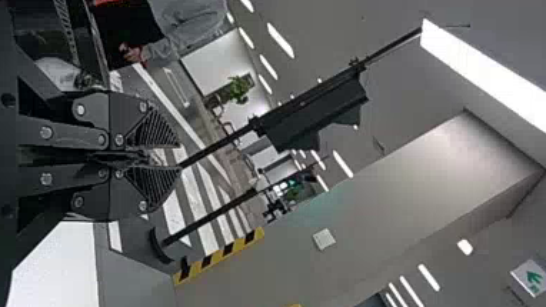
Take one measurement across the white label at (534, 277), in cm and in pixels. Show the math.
Actual span ≈ 22.9 cm
Edge pixels: (524, 288), (543, 269)
Span in pixels = √((543 - 524)² + (288 - 269)²) = 27 px
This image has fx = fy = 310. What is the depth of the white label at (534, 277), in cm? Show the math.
Depth = focal length · actual span / span in pixels = 310 · 22.9 / 27 = 262.9 cm
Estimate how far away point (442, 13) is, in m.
2.27
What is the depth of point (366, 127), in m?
4.74
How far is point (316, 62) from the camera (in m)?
5.39
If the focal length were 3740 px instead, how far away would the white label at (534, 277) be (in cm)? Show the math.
Depth = focal length · actual span / span in pixels = 3740 · 22.9 / 27 = 3172.1 cm
